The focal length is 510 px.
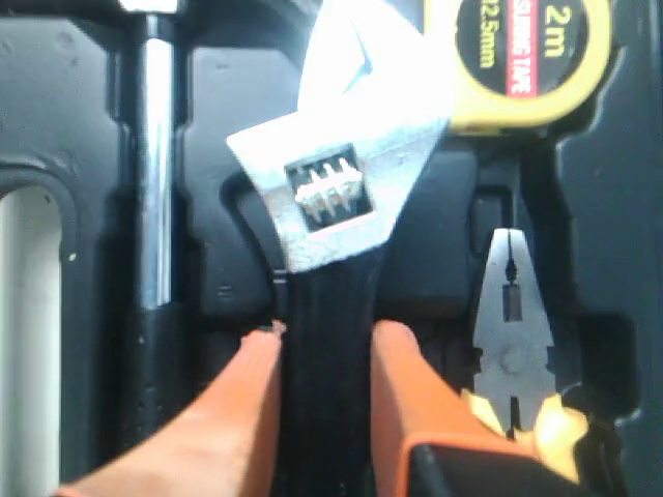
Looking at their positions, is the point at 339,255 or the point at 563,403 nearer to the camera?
the point at 339,255

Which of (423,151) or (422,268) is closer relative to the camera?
(423,151)

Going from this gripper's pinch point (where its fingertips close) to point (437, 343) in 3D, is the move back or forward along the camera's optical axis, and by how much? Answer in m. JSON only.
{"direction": "forward", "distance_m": 0.036}

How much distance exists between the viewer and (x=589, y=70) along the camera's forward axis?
144 millimetres

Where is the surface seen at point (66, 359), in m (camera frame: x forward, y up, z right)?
(0.133, -0.034, -0.068)

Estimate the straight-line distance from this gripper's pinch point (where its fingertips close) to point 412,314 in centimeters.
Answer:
3.8

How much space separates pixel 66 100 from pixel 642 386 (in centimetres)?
17.7

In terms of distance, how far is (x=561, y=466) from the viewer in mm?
149

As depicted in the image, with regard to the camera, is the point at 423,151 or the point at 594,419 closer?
the point at 423,151

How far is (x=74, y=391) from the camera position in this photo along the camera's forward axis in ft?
0.435

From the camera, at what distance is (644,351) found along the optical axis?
0.480 ft

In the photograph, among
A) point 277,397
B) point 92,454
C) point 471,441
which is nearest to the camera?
point 471,441

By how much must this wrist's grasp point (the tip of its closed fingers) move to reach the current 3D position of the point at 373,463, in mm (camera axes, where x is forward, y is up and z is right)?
(-10, -19, 10)

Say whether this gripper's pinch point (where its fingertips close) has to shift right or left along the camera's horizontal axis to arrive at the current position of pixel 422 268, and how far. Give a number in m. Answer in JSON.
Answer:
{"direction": "right", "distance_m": 0.027}

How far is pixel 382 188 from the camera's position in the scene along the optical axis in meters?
0.103

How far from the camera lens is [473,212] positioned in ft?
0.517

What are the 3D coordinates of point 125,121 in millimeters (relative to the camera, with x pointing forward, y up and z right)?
(142, 29, -57)

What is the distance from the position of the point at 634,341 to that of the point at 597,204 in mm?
39

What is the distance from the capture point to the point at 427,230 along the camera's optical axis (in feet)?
0.479

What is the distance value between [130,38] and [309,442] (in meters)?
0.117

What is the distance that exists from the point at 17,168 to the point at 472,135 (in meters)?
0.125

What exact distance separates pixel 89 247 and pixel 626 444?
0.156m

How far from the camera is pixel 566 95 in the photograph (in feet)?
0.469

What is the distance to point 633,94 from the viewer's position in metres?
0.150

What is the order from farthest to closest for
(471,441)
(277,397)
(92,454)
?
(92,454) → (277,397) → (471,441)

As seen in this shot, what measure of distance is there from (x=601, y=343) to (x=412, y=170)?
0.091 m

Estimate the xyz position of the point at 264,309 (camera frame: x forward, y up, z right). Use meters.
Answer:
(0.143, -0.023, -0.018)
